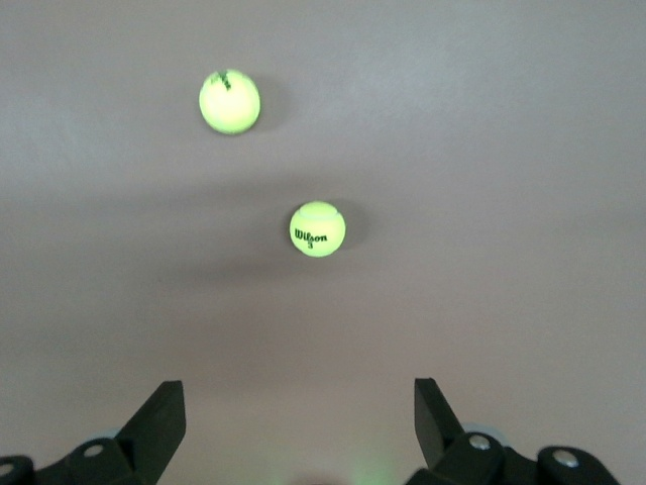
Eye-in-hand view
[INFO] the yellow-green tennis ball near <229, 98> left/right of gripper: left
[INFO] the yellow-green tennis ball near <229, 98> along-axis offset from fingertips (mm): 281
